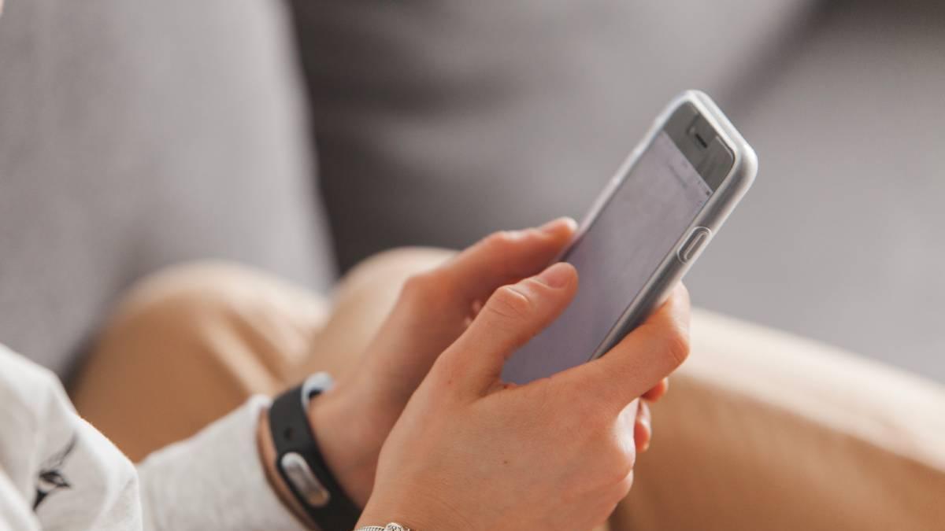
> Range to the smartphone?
437 mm
